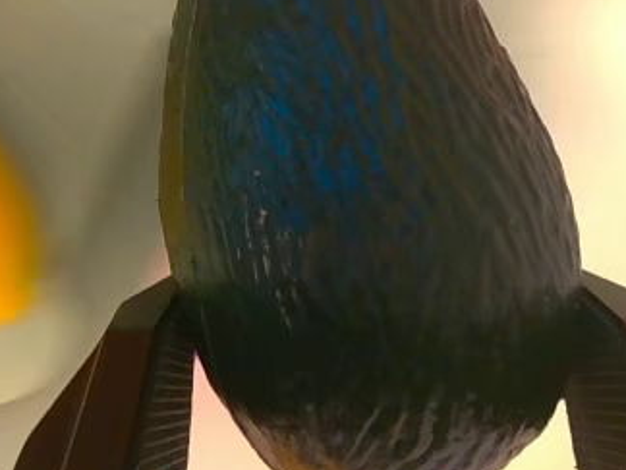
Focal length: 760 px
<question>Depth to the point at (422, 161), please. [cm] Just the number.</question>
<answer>8.8</answer>
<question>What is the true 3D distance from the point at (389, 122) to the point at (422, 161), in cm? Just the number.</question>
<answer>0.6</answer>
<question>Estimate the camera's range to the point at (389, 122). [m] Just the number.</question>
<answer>0.087</answer>
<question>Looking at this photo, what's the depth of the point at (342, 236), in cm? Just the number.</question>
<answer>8.8</answer>
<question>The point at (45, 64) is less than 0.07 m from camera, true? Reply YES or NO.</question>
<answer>NO</answer>
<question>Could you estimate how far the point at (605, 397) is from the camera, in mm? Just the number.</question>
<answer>102</answer>
